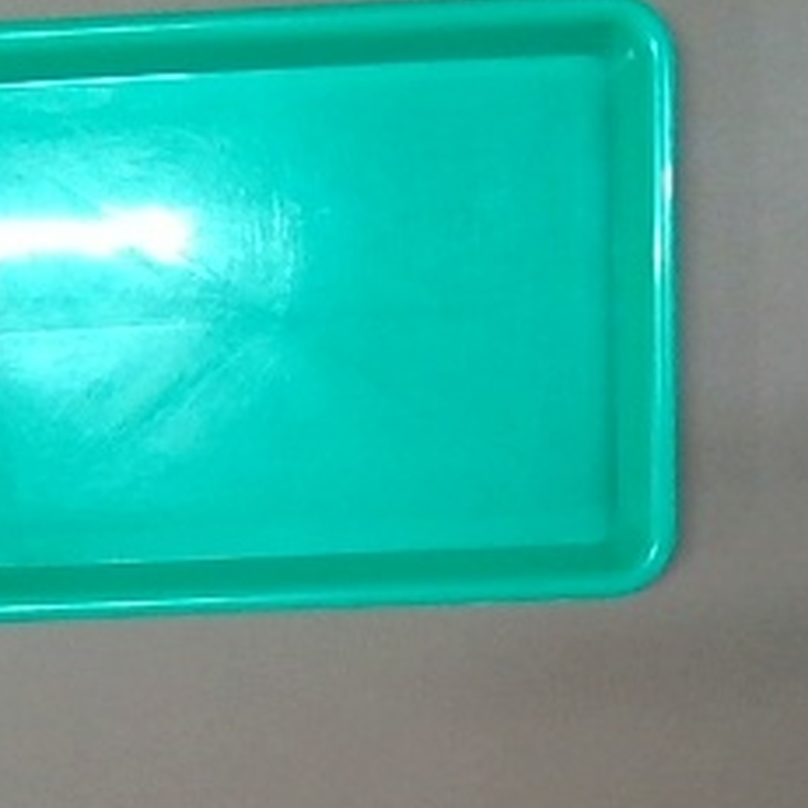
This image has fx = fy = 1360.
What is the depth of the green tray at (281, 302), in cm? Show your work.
True size ≈ 25.1 cm
Edges: (267, 10), (294, 608)
Size in pixels = √((294 - 267)² + (608 - 10)²) = 599 px
Depth = focal length × true size / size in pixels = 1360 × 25.1 / 599 = 57.0 cm
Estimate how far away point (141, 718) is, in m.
0.633
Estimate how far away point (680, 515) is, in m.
0.614
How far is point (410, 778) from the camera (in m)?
0.637
